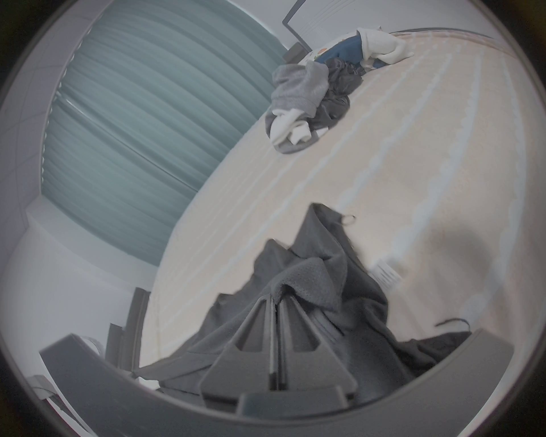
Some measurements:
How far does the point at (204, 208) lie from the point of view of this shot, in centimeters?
65.5

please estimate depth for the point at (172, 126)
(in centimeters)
109.4

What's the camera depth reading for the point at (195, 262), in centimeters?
39.4

